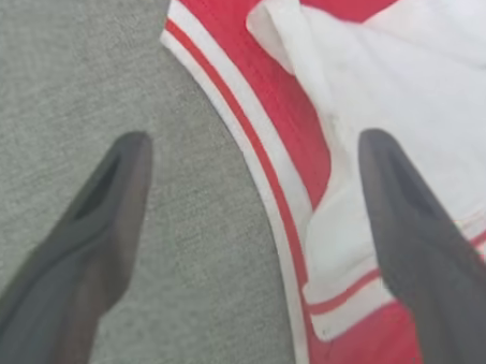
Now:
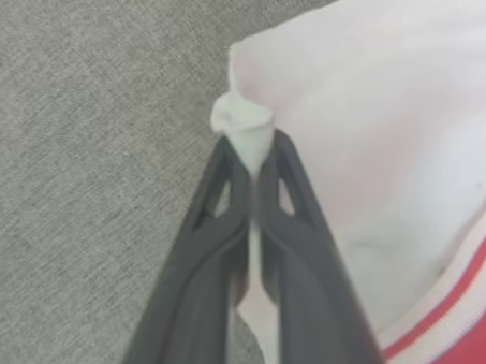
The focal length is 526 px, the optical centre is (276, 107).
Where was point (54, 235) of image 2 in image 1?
out of view
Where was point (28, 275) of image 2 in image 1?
out of view
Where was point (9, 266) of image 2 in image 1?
out of view
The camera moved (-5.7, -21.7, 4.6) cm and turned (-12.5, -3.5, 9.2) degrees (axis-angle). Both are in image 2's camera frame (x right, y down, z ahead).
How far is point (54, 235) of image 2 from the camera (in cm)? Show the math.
Match in image 1: out of view, so can't triangulate
Estimated depth ≈ 16.8 cm
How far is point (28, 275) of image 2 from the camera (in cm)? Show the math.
Match in image 1: out of view, so can't triangulate
Estimated depth ≈ 16.6 cm
